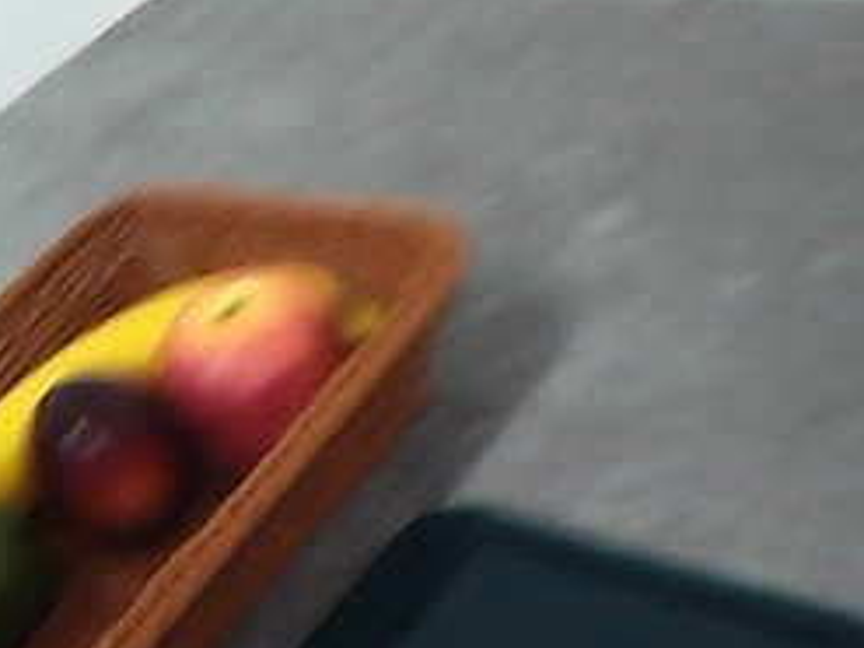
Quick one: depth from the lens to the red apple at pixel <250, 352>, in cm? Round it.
Maybe 56 cm.

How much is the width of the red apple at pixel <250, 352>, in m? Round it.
I'd say 0.07 m.

